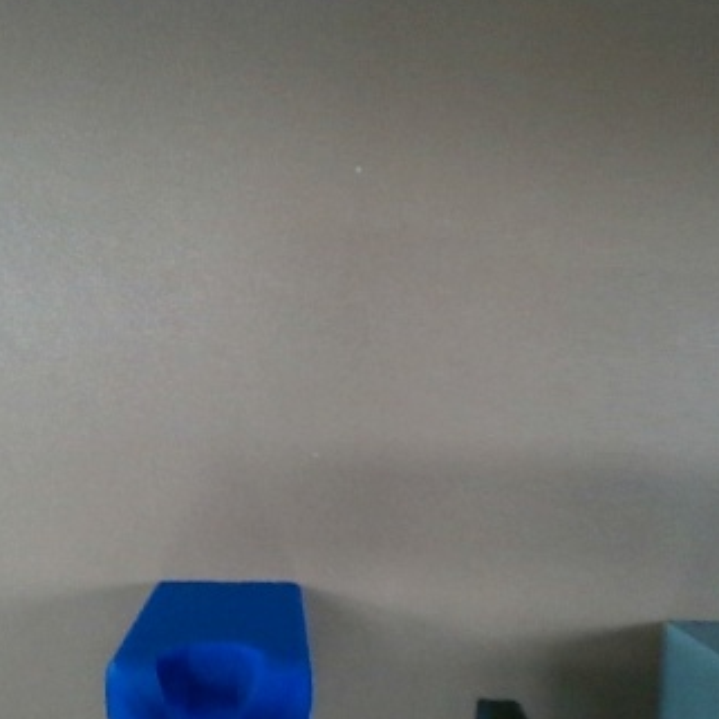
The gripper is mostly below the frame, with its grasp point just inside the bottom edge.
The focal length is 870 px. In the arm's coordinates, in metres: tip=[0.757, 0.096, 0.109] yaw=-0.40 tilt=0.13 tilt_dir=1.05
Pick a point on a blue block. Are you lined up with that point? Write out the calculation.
Blue block: at (209, 673)
Where the gripper would land: (250, 618)
Error right in the image ≈ -0.009 m
Error up in the image ≈ -0.008 m
Image right, in the arm's axes = (cos(yaw), sin(yaw)) = (cos(-0.40), sin(-0.40)) = (0.921, -0.389)
Image up, in the arm's axes = (-sin(yaw), cos(yaw)) = (0.389, 0.921)
Move = error right × image right + error up × image up = -0.009 × (0.921, -0.389) + (-0.008) × (0.389, 0.921) = (-0.011, -0.004) m
Goal = tip + move = (0.757, 0.096) + (-0.011, -0.004) = (0.746, 0.092) m
Distance to move = √((-0.011)² + (-0.004)²) = 0.012 m
Lined up (within 0.02 m)? 0.012 < 0.02, so yes
